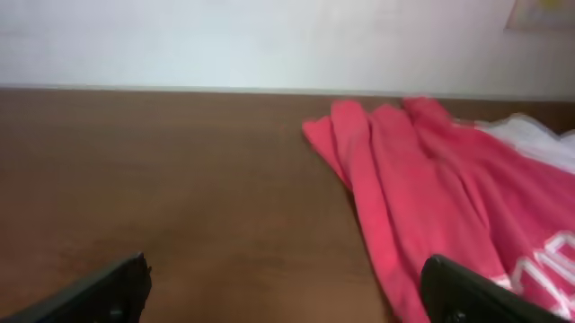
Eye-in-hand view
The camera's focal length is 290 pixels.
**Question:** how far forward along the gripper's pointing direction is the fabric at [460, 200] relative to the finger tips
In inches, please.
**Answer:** Still 8.2 in.

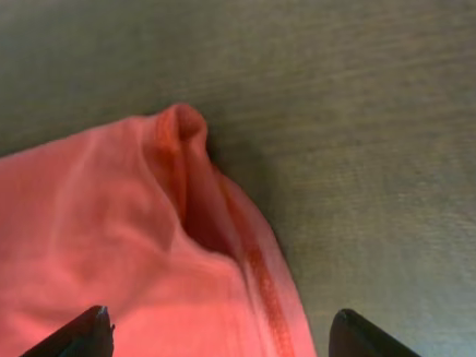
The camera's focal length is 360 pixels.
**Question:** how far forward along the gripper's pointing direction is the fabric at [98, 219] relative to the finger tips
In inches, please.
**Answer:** Still 3.1 in.

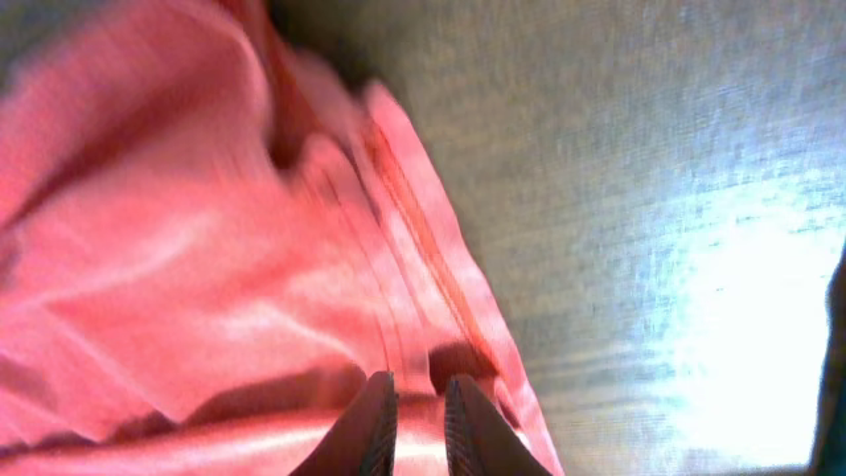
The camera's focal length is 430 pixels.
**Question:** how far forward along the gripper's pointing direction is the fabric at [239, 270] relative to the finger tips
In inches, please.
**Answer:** Still 2.1 in.

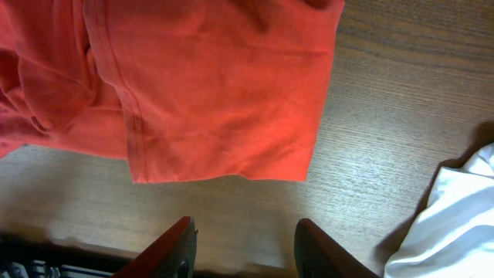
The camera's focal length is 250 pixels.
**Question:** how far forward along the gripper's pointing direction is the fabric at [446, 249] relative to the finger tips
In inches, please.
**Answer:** Still 4.7 in.

